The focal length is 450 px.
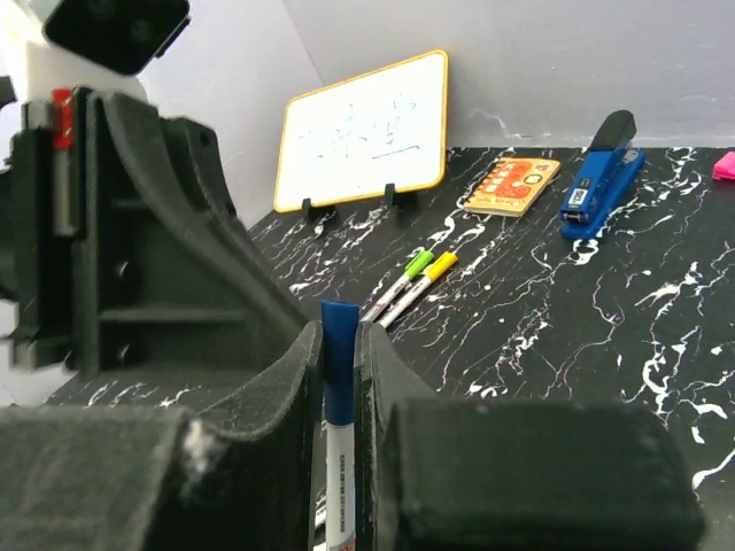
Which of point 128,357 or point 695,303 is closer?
point 128,357

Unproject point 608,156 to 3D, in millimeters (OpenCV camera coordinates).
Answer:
(236, -121, 442)

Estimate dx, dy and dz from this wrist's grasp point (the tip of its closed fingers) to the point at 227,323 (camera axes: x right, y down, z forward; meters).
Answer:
(-0.041, -0.002, 0.009)

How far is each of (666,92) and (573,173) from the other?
120 millimetres

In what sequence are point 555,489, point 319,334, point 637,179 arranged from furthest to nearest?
point 637,179, point 319,334, point 555,489

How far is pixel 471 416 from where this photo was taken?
0.109 feet

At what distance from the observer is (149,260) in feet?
0.53

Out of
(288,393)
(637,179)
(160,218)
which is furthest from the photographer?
(637,179)

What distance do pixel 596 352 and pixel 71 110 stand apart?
0.35 meters

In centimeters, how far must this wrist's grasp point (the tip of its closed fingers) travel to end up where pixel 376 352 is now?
4.1

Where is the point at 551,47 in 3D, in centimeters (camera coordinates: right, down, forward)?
(21.8, -27.6, 53.2)

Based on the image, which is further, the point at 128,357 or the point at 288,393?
the point at 128,357

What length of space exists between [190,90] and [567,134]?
57.7cm

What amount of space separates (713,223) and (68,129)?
1.525 feet

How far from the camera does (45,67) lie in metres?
0.15

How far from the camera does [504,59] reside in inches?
23.01

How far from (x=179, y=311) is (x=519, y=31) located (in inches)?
22.08

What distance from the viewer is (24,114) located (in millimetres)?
146

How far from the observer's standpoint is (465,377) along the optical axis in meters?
0.38

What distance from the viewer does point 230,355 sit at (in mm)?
159

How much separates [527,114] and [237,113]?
1.571 feet

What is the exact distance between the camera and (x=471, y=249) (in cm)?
49.9

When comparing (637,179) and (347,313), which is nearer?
(347,313)

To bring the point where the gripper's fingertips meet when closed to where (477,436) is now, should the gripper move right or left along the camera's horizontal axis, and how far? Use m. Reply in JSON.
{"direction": "right", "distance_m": 0.016}

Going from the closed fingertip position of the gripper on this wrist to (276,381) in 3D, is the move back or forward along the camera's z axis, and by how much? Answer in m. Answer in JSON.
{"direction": "back", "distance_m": 0.058}

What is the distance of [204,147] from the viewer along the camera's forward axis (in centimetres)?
18.9

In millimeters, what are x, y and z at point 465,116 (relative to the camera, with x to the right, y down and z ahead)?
(148, -248, 683)
